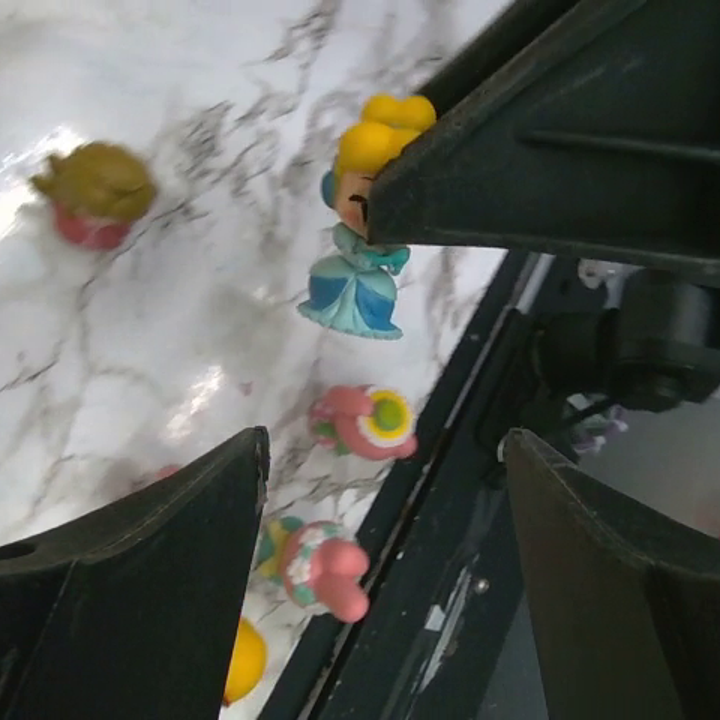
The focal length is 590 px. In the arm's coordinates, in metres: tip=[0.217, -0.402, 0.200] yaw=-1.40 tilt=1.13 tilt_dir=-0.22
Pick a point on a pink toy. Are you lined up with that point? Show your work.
Pink toy: pixel (368, 420)
Going straight down, the gripper lands at: (166, 439)
Offset right in the picture ≈ 0.084 m
Offset up in the picture ≈ 0.009 m
Picture right, in the arm's axes = (cos(yaw), sin(yaw)) = (cos(-1.40), sin(-1.40)) = (0.170, -0.985)
Picture up, in the arm's axes = (-sin(yaw), cos(yaw)) = (0.985, 0.170)
Move = offset right × picture right + offset up × picture up = 0.084 × (0.170, -0.985) + 0.009 × (0.985, 0.170) = (0.023, -0.081) m
Goal = tip + move = (0.217, -0.402) + (0.023, -0.081) = (0.240, -0.483) m
Distance to move = √(0.023² + (-0.081)²) = 0.084 m
Lined up (within 0.02 m)? 0.084 ≥ 0.02, so no
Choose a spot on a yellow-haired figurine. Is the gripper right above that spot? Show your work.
Yellow-haired figurine: pixel (351, 300)
Going straight down, the gripper lands at: (166, 439)
Offset right in the picture ≈ -0.015 m, ignoring height (the point only appears right of the landing spot because of the viewpoint)
Offset up in the picture ≈ 0.033 m
Picture right, in the arm's axes = (cos(yaw), sin(yaw)) = (cos(-1.40), sin(-1.40)) = (0.170, -0.985)
Picture up, in the arm's axes = (-sin(yaw), cos(yaw)) = (0.985, 0.170)
Move = offset right × picture right + offset up × picture up = -0.015 × (0.170, -0.985) + 0.033 × (0.985, 0.170) = (0.030, 0.020) m
Goal = tip + move = (0.217, -0.402) + (0.030, 0.020) = (0.247, -0.382) m
Distance to move = √(0.030² + 0.020²) = 0.036 m
Lined up (within 0.02 m)? 0.036 ≥ 0.02, so no
